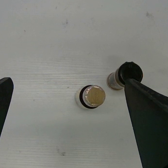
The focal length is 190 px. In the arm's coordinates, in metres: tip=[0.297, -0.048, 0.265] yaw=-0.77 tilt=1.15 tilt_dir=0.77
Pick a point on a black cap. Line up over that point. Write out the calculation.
Black cap: at (126, 75)
Going straight down, the gripper lands at: (66, 100)
Gap right in the picture ~ 0.094 m
Gap up in the picture ~ 0.035 m
Picture right, in the arm's axes = (cos(yaw), sin(yaw)) = (cos(-0.77), sin(-0.77)) = (0.718, -0.696)
Picture up, in the arm's axes = (-sin(yaw), cos(yaw)) = (0.696, 0.718)
Move = gap right * picture right + gap up * picture up = 0.094 * (0.718, -0.696) + 0.035 * (0.696, 0.718) = (0.092, -0.040) m
Target = tip + move = (0.297, -0.048) + (0.092, -0.040) = (0.389, -0.088) m
Length of the move = sqrt(0.092**2 + (-0.040)**2) = 0.100 m
Already lined up (within 0.02 m)? 0.100 >= 0.02, so no
